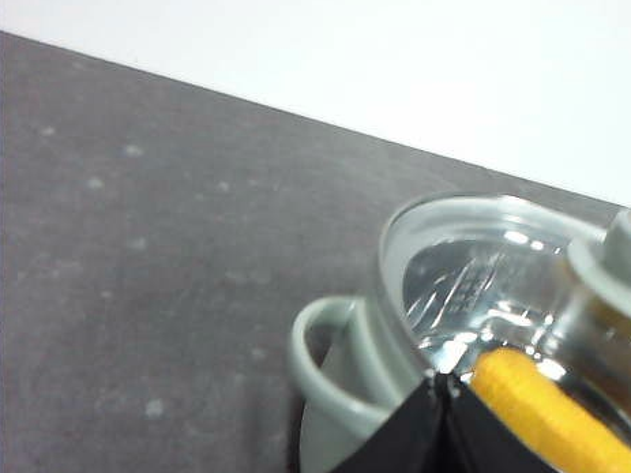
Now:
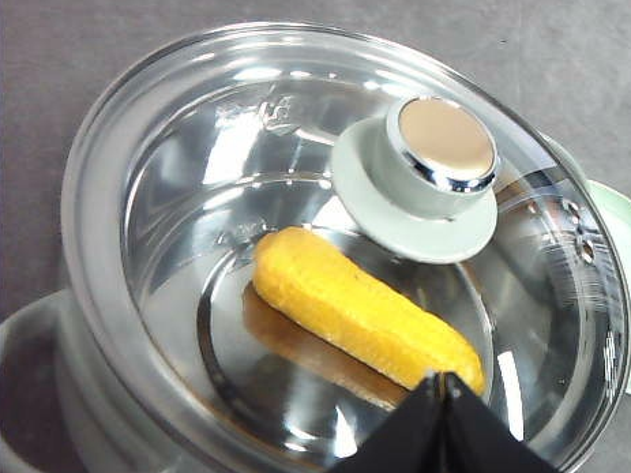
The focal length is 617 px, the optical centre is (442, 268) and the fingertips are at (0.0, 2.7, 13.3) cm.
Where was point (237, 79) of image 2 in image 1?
[496, 235]
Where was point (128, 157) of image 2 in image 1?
[415, 247]
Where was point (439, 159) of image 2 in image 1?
out of view
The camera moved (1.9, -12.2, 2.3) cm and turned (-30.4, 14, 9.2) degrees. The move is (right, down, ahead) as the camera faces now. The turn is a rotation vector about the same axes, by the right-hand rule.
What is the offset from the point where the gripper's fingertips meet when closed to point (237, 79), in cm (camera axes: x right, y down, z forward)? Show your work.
Match in image 1: (496, 235)
Lens distortion: small
Without the rotation = (496, 235) rotated by (30.4, -14, -9.2) degrees = (298, -140)
Parallax in y = -140 − 79 = -219 px
Pixels from centre = -140 − 268 = -408 px
Depth = (focal length × move down − pixels from centre × move ahead) / parallax = (617 × (-12.2) − (-408) × 2.3) / (-219) = (-7527.4 − (-938.4)) / (-219) = -6589 / (-219) = 30.1 cm
Right of the camera ≈ -9.9 cm
Down from the camera ≈ -9.1 cm
Offset = (right, down, depth) − fingertips = (-9.9, -9.1, 30.1) − (0.0, 2.7, 13.3) = (-9.9, -11.8, 16.8) cm
Between the fingers? no
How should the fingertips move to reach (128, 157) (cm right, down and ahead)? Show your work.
Match in image 1: (415, 247)
Lens distortion: small
Without the rotation = (415, 247) rotated by (30.4, -14, -9.2) degrees = (201, -113)
Parallax in y = -113 − 157 = -270 px
Pixels from centre = -113 − 268 = -381 px
Depth = (focal length × move down − pixels from centre × move ahead) / parallax = (617 × (-12.2) − (-381) × 2.3) / (-270) = (-7527.4 − (-876.3)) / (-270) = -6651.1 / (-270) = 24.6 cm
Right of the camera = (x − centre x) × depth / focal length = (128 − 442) × 24.6 / 617 = -12.5 cm
Down from the camera = (y − centre y) × depth / focal length = (157 − 268) × 24.6 / 617 = -4.4 cm
Offset = (right, down, depth) − fingertips = (-12.5, -4.4, 24.6) − (0.0, 2.7, 13.3) = (-12.5, -7.1, 11.3) cm
Between the fingers? no
